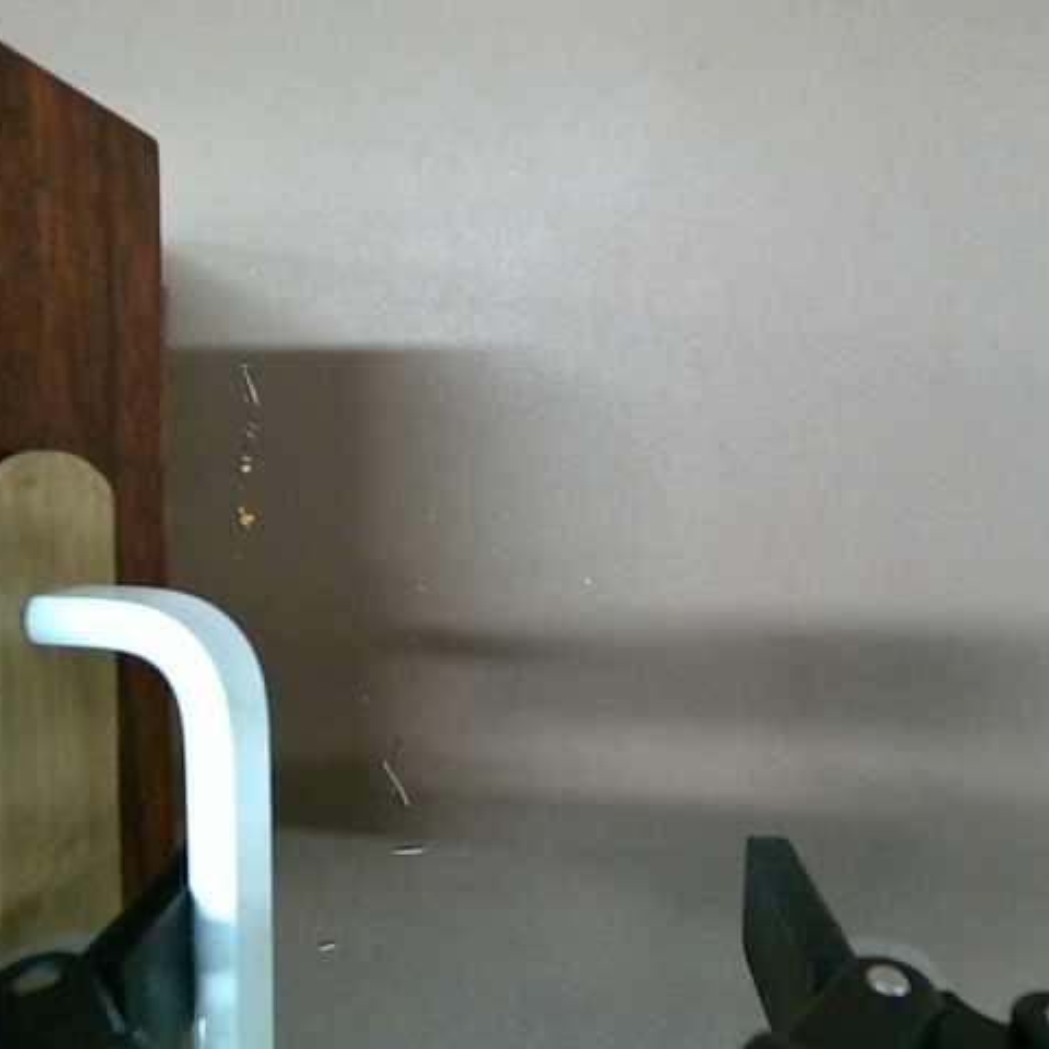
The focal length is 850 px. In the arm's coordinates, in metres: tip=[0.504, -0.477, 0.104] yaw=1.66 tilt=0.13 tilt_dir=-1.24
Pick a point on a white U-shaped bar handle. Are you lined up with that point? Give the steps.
White U-shaped bar handle: pixel (182, 634)
Where the gripper would land: (563, 686)
Offset right in the image: about -0.036 m
Offset up in the image: about 0.053 m
Image right, in the arm's axes = (cos(yaw), sin(yaw)) = (cos(1.66), sin(1.66)) = (-0.089, 0.996)
Image up, in the arm's axes = (-sin(yaw), cos(yaw)) = (-0.996, -0.089)
Move = offset right * image right + offset up * image up = -0.036 * (-0.089, 0.996) + 0.053 * (-0.996, -0.089) = (-0.050, -0.041) m
Target = tip + move = (0.504, -0.477) + (-0.050, -0.041) = (0.454, -0.518) m
Distance to move = sqrt((-0.050)^2 + (-0.041)^2) = 0.065 m
Lined up (within 0.02 m)? 0.065 >= 0.02, so no
